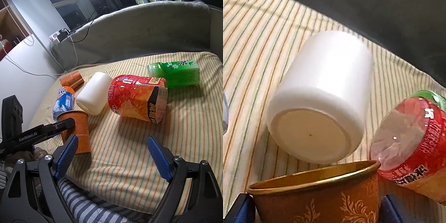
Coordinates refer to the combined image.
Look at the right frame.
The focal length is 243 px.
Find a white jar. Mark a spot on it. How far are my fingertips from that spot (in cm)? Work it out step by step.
Where the fingertips would meet: pixel (317, 198), depth ≈ 13.1 cm
White jar: pixel (323, 105), depth ≈ 14.6 cm
Ahead = object depth − fingertip depth = 14.6 − 13.1 = 1.5 cm
Right of the fingertips ≈ 0.3 cm
Down from the fingertips ≈ -5.2 cm
Distance = √(ahead² + right² + down²) = √(1.5² + 0.3² + (-5.2)²) = 5.4 cm
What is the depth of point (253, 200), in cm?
11.7
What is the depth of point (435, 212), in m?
0.26
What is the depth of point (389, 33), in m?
0.43
